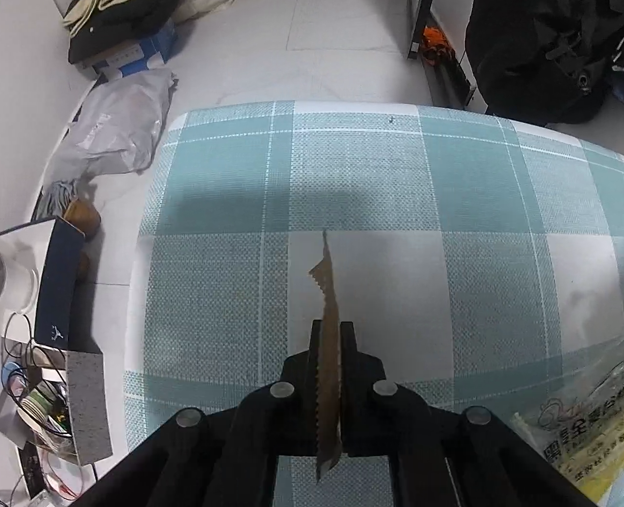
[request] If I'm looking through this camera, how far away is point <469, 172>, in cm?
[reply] 14.5cm
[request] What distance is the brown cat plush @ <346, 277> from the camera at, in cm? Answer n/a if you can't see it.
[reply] n/a
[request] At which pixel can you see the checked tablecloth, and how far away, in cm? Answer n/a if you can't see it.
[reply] <476, 198>, 14.1cm
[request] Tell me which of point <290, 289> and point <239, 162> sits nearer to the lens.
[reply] Point <290, 289>
